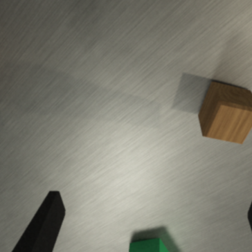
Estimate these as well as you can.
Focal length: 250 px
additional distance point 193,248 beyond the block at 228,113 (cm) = 13
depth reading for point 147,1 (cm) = 12
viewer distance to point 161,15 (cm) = 12
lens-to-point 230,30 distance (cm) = 12
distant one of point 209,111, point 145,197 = point 145,197
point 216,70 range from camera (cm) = 13
